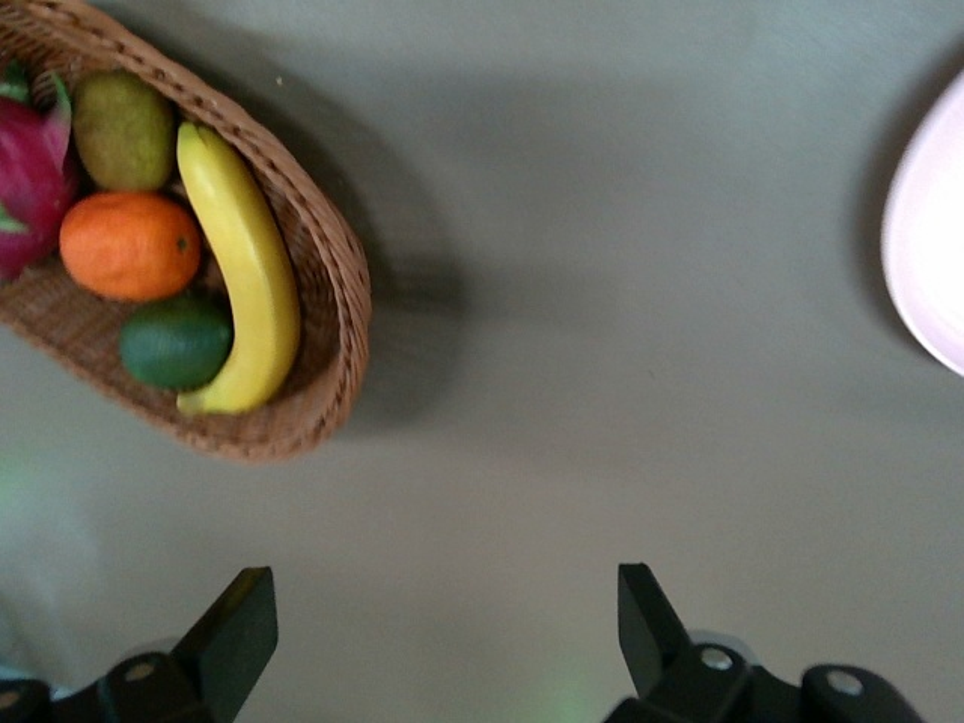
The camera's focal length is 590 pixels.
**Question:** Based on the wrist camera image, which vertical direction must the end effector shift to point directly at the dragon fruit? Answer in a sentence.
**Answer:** Shift up, then it points at the dragon fruit.

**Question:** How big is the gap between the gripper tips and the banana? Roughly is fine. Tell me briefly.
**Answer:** Roughly 271 mm.

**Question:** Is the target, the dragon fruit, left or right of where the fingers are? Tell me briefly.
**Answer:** Left, judging by the image.

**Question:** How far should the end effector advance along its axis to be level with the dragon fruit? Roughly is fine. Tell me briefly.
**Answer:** The dragon fruit: 184 mm.

